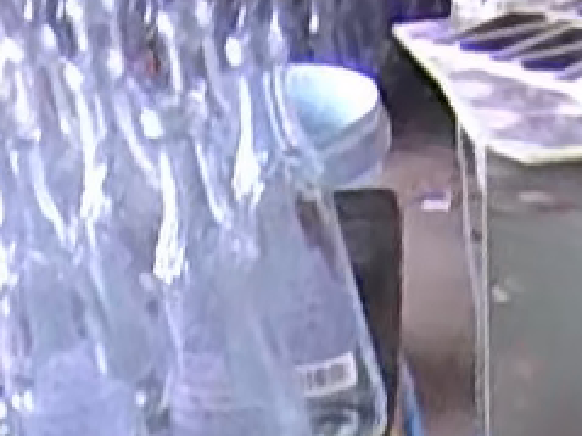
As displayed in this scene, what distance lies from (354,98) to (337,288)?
1205 millimetres

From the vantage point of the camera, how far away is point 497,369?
694 millimetres

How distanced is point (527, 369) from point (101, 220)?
21.1cm

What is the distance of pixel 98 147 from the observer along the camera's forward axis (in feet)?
2.21

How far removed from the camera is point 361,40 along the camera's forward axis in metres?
2.66

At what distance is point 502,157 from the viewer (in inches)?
36.74

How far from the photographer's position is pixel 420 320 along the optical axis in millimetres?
2377

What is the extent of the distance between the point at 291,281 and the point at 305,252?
0.051 feet

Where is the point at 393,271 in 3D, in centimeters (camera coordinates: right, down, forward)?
(7.3, 3.8, 103.4)

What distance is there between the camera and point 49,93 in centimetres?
68.3

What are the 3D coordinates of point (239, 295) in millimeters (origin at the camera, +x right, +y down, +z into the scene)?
(-23, 35, 645)

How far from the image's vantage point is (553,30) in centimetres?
119.8

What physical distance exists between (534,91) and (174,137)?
18.69 inches

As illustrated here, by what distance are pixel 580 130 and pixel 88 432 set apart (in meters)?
0.43

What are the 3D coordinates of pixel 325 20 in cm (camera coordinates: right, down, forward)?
(6.0, -34.6, 257.8)

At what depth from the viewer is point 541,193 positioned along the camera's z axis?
889 millimetres

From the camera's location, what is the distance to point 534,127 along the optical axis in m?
0.96

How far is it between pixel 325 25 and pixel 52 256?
6.579 ft
